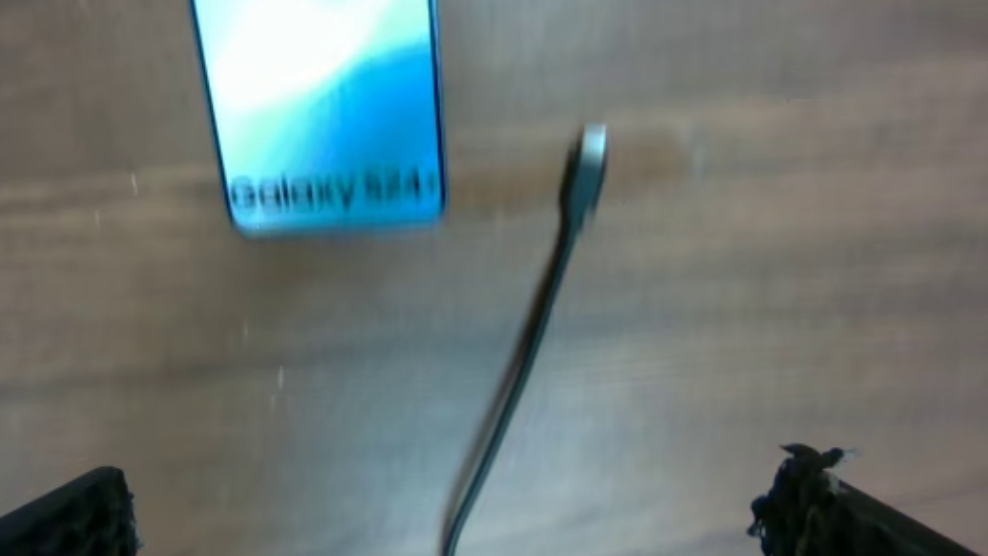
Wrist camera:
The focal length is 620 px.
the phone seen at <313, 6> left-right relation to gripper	left
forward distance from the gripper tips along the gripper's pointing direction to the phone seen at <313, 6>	0.134 m
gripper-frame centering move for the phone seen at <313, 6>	0.036 m to the left, then 0.065 m up
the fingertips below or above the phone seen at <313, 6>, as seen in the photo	below
